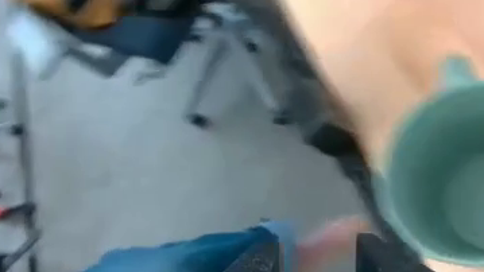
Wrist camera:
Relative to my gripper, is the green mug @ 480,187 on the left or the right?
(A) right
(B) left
A

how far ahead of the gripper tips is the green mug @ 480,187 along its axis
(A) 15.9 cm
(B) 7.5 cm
A

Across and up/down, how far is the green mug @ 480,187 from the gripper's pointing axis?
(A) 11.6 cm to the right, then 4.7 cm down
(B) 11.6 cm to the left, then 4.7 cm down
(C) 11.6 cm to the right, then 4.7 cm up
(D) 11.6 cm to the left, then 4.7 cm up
A

